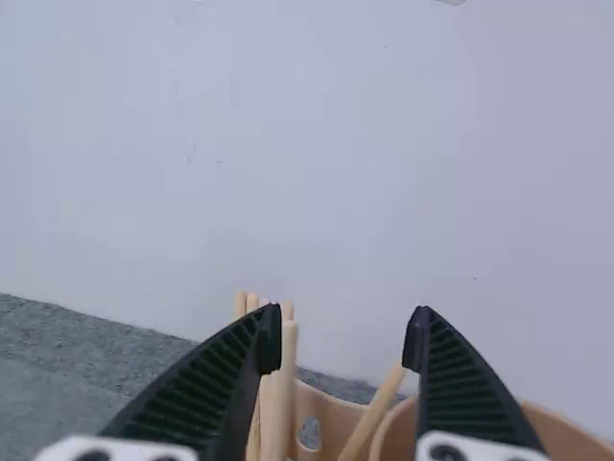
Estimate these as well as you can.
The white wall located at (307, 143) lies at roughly 348 mm from the camera.
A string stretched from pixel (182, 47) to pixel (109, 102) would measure 81 mm.
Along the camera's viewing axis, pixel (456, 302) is 375 mm out.
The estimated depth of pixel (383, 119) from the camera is 332 mm.
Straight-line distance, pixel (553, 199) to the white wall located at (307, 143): 194 mm.
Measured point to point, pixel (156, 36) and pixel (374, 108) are 178 mm apart.
